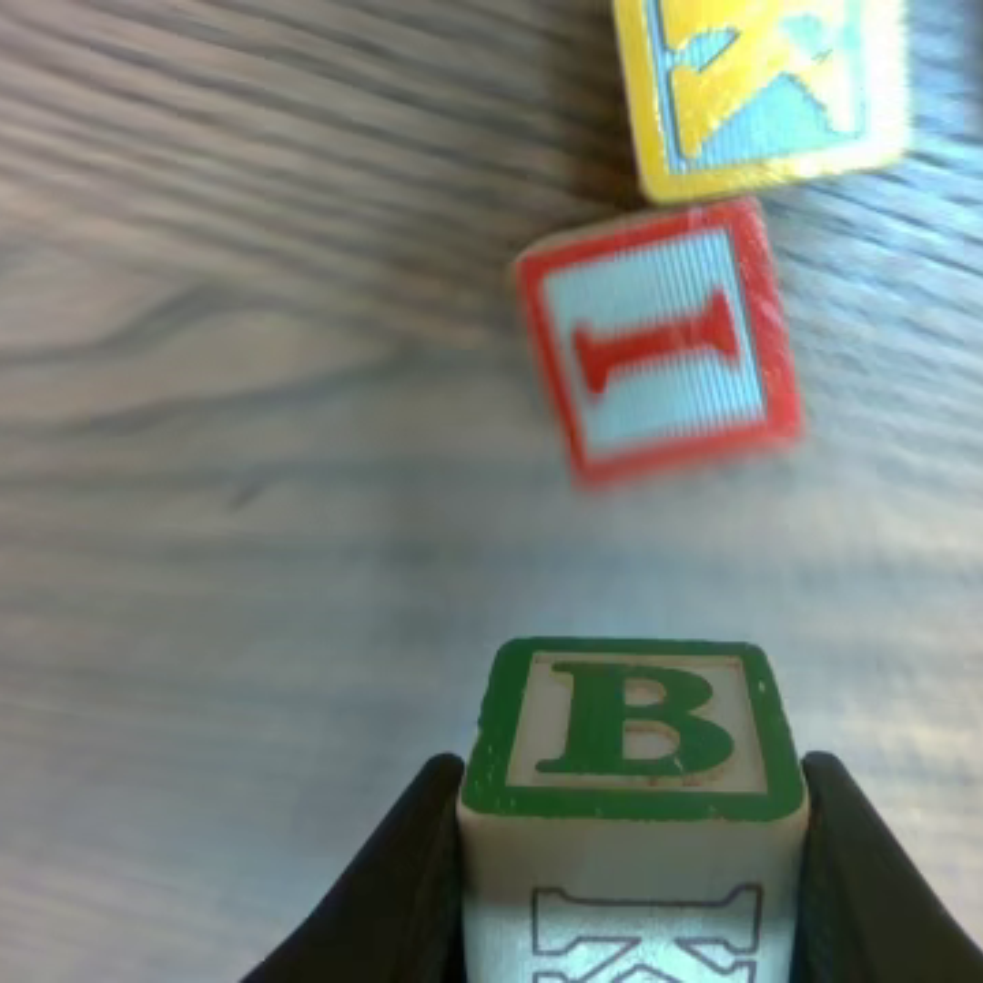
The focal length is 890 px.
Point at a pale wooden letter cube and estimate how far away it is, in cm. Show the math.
Position in the image: (634, 795)
Opposite edges: (460, 810), (806, 810)
Size in the image = 806 − 460 = 346 px
Actual size ≈ 3.0 cm
Depth = focal length × actual size / size in the image = 890 × 3.0 / 346 = 7.7 cm
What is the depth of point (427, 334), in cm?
13.8
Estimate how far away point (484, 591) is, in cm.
15.2
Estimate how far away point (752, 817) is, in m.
0.077
